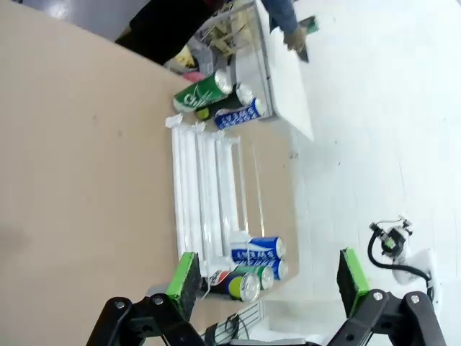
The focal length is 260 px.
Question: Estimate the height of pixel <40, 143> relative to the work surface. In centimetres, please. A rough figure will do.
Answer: 0

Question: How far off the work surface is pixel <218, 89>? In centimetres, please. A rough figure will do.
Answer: 12

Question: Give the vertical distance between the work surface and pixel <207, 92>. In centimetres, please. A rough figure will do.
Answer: 10

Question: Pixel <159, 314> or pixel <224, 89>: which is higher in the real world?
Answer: pixel <159, 314>

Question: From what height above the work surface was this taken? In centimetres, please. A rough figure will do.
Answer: 39

